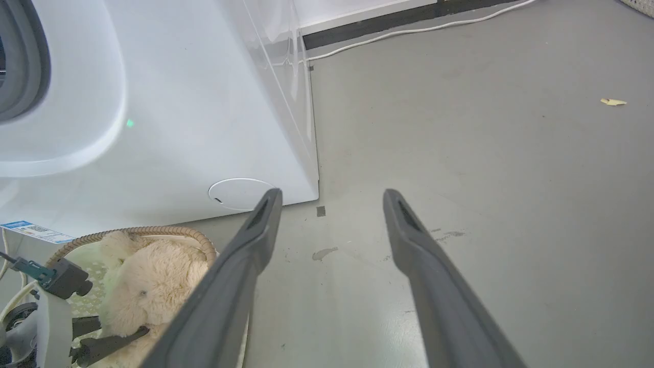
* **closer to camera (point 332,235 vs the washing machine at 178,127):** the washing machine at 178,127
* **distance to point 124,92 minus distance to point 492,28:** -39.4 cm
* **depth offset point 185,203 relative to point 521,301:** 8.2 cm
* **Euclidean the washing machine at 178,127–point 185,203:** 19.1 cm
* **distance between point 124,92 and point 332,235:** 34.7 cm
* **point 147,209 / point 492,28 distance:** 88.0 cm
